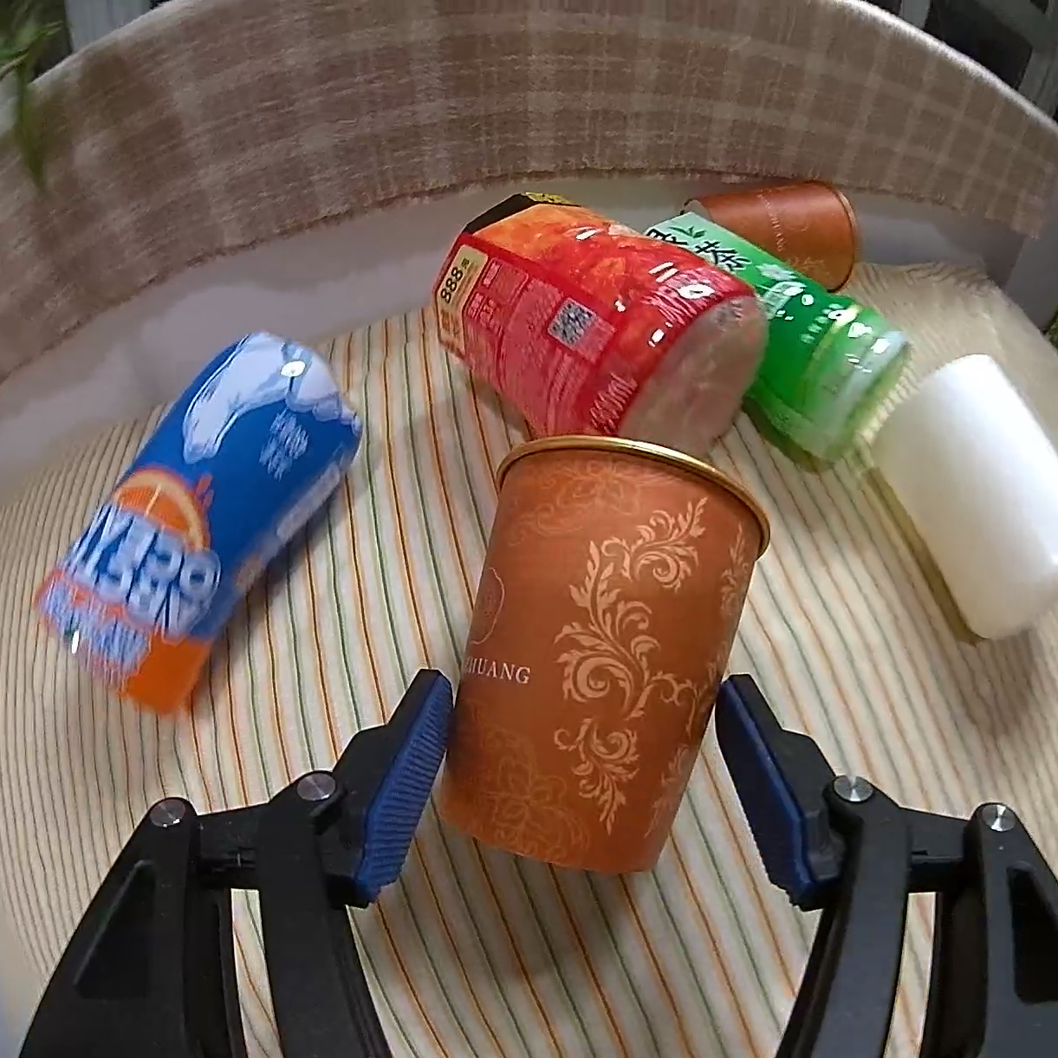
the orange patterned cup @ <621, 553> grip opening	5.5 centimeters
real distance the green bottle @ <834, 358> to the orange patterned cup @ <621, 553>	12.7 centimeters
deeper of the orange patterned cup @ <621, 553> and the green bottle @ <834, 358>	the green bottle
